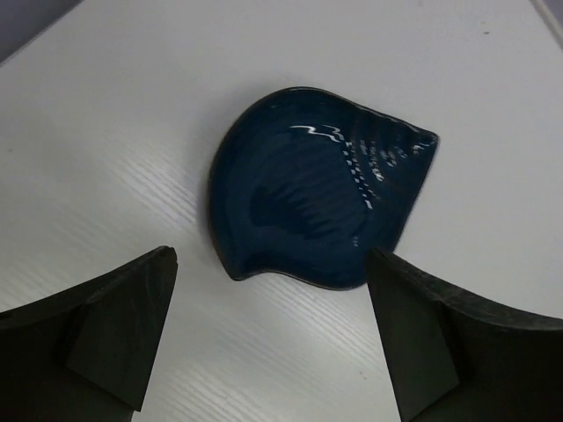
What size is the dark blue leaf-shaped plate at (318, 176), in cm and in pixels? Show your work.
Actual span: about 15.1 cm
Edges: (279, 272), (346, 99)
Span in pixels = sqrt((346 - 279)^2 + (272 - 99)^2) = 186 px
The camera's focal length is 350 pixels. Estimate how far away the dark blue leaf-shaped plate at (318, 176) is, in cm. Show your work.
Distance = focal length * actual span / span in pixels = 350 * 15.1 / 186 = 28.4 cm
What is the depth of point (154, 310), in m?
0.126
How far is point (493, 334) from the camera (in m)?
0.061
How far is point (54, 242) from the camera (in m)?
0.227
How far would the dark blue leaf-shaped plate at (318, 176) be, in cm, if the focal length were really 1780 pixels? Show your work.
Distance = focal length * actual span / span in pixels = 1780 * 15.1 / 186 = 144.5 cm
